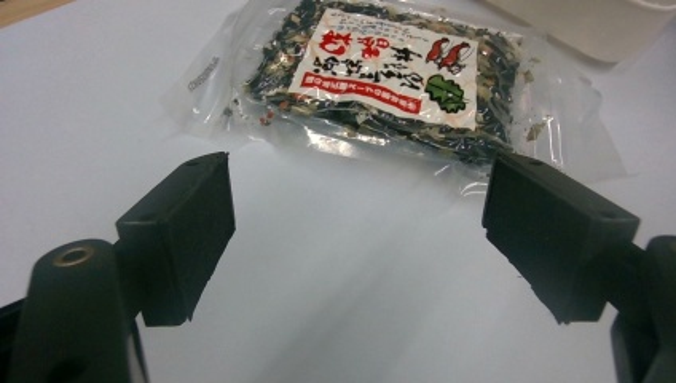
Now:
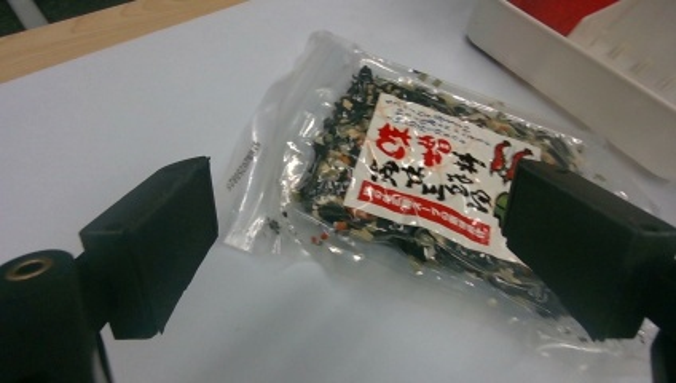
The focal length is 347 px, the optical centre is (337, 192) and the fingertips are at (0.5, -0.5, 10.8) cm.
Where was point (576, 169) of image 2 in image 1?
[513, 57]
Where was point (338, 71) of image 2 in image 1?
out of view
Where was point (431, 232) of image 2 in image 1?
[364, 104]
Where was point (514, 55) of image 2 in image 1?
out of view
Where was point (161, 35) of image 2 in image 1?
out of view
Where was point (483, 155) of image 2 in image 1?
[420, 48]
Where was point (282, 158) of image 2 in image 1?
[236, 62]
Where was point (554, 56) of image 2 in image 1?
out of view
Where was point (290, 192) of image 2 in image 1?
[241, 85]
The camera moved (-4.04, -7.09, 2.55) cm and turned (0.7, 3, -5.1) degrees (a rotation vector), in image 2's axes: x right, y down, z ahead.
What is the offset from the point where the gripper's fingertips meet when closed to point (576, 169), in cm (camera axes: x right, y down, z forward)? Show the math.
Match in image 1: (513, 57)
Lens distortion: small
With the camera's turn undone = (513, 57) rotated by (-0.7, -3, 5.1) degrees = (501, 80)
Parallax in y = 80 - 169 = -89 px
Pixels from centre = 80 - 192 = -112 px
Depth = (focal length * move down - pixels from centre * move ahead) / parallax = (347 * (-7.09) - (-112) * 2.55) / (-89) = (-2460.23 - (-285.6)) / (-89) = -2174.63 / (-89) = 24.4 cm
Right of the camera = (x - centre x) * depth / focal length = (576 - 337) * 24.4 / 347 = 16.8 cm
Down from the camera = (y - centre y) * depth / focal length = (169 - 192) * 24.4 / 347 = -1.6 cm
Offset = (right, down, depth) - fingertips = (16.8, -1.6, 24.4) - (0.5, -0.5, 10.8) = (16.3, -1.1, 13.6) cm
Would the fingertips close on that exact spot? no
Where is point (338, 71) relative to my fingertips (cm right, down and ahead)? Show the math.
Match in image 1: out of view, so can't triangulate
Depth by eye ≈ 25.2 cm
Right of the camera = (x - centre x) * depth / focal length = (338 - 337) * 25.2 / 347 = 0.1 cm
Down from the camera = (y - centre y) * depth / focal length = (71 - 192) * 25.2 / 347 = -8.8 cm
Offset = (right, down, depth) - fingertips = (0.1, -8.8, 25.2) - (0.5, -0.5, 10.8) = (-0.4, -8.3, 14.4) cm
Would the fingertips close on that exact spot? no
